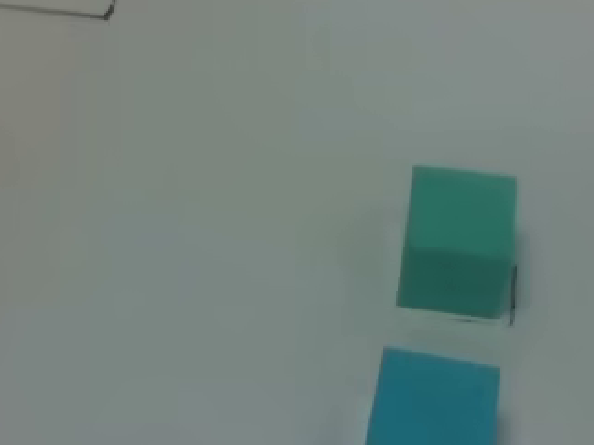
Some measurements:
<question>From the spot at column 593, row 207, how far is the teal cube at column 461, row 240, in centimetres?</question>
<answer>The distance is about 9.0 centimetres.</answer>
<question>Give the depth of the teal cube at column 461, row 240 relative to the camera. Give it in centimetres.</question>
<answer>Depth: 40.9 centimetres.</answer>
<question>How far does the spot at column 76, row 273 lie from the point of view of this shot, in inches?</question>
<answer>17.3 inches, roughly.</answer>
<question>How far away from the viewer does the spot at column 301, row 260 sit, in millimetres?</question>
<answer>Depth: 447 millimetres.</answer>
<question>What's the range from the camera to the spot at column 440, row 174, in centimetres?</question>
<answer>I'd estimate 43.0 centimetres.</answer>
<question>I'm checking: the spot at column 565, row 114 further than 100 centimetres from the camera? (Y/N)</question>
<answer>N.</answer>
